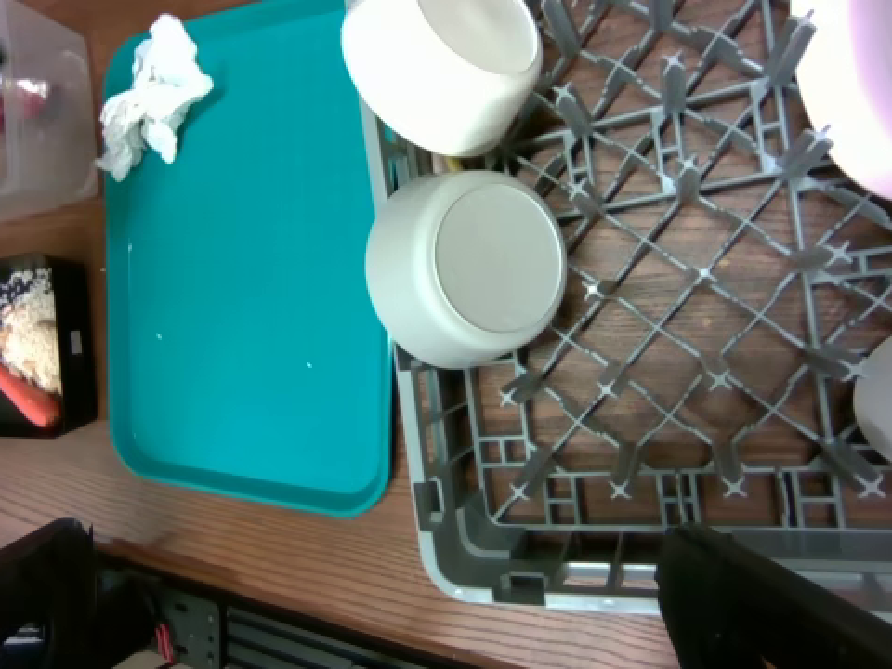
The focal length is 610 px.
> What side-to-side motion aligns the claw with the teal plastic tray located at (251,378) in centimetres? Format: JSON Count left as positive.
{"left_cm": 11.0}
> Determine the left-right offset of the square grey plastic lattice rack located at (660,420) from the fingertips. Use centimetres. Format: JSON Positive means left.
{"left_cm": -17.6}
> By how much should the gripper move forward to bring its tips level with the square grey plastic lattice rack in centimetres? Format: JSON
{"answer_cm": 24.7}
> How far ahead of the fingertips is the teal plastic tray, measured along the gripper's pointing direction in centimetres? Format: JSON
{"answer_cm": 38.8}
